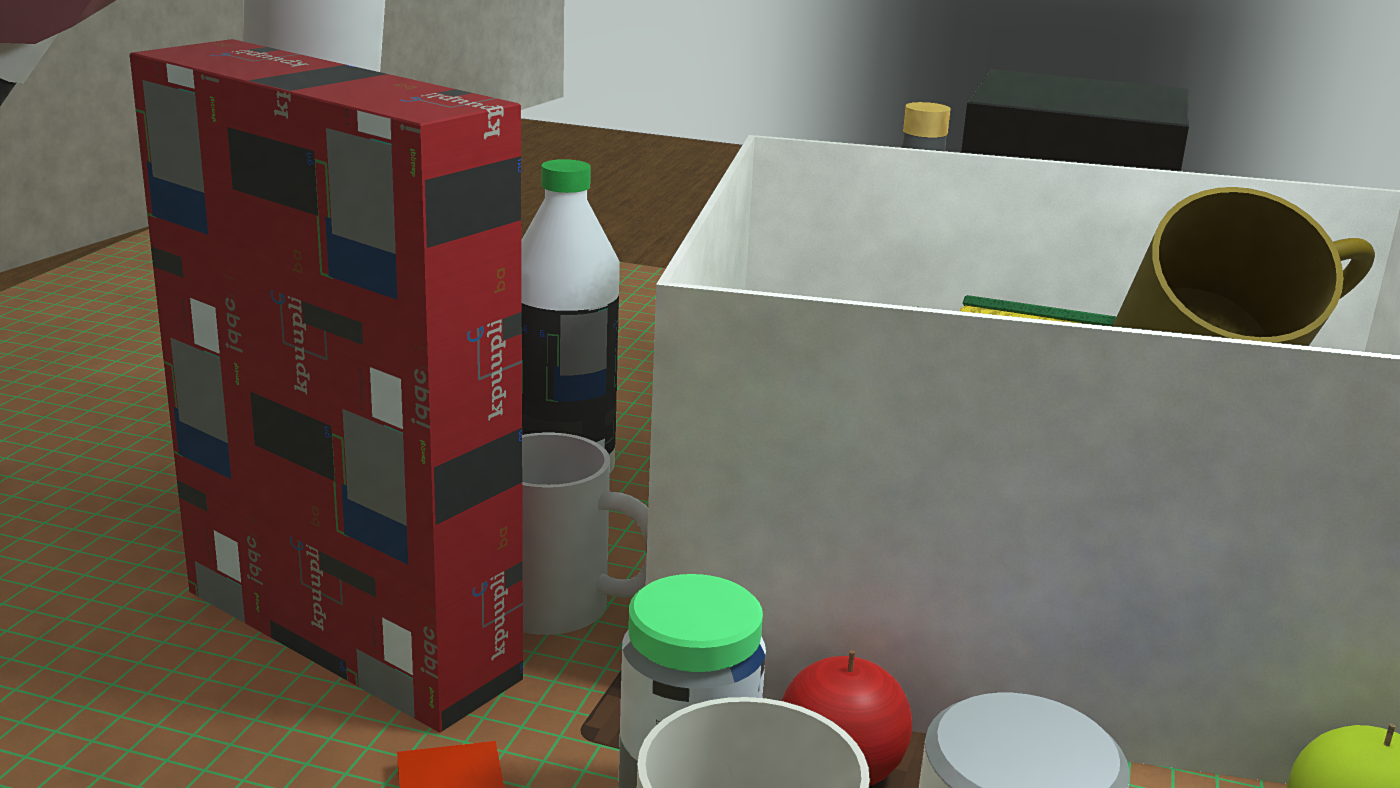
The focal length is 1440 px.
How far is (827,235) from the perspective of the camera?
3.051ft

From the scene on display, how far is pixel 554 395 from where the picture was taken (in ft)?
2.994

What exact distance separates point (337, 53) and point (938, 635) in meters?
0.435

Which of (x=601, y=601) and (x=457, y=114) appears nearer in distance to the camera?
(x=457, y=114)

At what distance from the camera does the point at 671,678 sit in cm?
58.9

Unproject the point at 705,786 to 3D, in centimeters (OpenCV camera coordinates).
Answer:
(0.2, 16.2, 59.5)

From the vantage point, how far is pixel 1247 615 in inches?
25.96

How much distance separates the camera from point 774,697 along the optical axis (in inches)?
28.38

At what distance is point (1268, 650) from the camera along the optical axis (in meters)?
0.665

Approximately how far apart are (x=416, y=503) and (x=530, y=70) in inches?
211.27

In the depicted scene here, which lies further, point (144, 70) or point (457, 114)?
point (144, 70)

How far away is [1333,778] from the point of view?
2.014ft

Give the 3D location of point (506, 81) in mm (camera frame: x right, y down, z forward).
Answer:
(-763, -1232, 5681)

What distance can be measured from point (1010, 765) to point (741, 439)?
20.9cm

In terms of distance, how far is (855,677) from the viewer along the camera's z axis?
65.6cm

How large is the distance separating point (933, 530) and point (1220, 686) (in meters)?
0.155

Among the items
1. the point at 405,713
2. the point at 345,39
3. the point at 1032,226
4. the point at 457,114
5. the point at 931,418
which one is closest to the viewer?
the point at 457,114

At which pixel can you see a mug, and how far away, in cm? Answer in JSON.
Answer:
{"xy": [1242, 270], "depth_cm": 73.0}
